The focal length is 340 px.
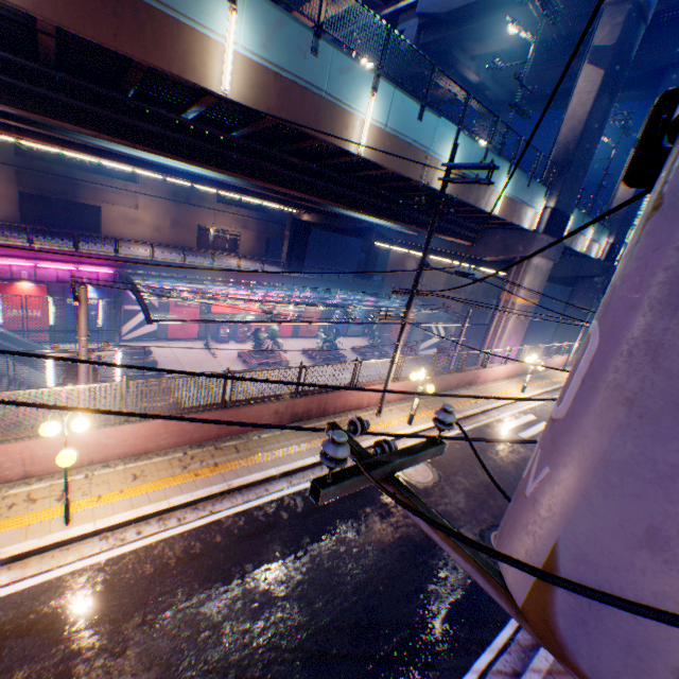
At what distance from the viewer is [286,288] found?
32.0 meters

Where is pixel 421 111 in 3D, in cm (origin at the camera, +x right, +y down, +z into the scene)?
(318, -880, 1313)

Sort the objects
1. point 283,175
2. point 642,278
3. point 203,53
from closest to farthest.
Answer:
1. point 642,278
2. point 203,53
3. point 283,175

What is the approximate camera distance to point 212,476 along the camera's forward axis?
28.8 ft

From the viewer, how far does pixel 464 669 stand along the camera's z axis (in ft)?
19.9

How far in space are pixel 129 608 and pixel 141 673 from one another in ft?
3.45

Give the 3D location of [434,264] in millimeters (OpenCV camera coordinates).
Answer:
(10960, -8633, 39188)

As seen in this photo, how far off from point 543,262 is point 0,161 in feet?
169

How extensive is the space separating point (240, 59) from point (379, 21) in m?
5.00

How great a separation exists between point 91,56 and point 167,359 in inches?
875

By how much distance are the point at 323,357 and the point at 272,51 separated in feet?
87.0

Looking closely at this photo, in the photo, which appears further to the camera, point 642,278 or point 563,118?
point 563,118

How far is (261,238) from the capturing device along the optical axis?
179 feet

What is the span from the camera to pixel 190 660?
17.6 feet

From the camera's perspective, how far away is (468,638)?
260 inches

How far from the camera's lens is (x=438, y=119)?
13.8 meters

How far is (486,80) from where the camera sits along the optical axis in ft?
111

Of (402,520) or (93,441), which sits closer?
(93,441)

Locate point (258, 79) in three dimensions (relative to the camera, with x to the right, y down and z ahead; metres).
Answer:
(-2.26, -7.25, 9.45)

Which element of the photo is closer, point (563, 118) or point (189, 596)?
point (189, 596)

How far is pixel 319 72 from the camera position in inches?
407

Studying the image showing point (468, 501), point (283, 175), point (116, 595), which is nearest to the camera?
point (116, 595)

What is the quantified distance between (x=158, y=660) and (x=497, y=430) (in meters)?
14.2
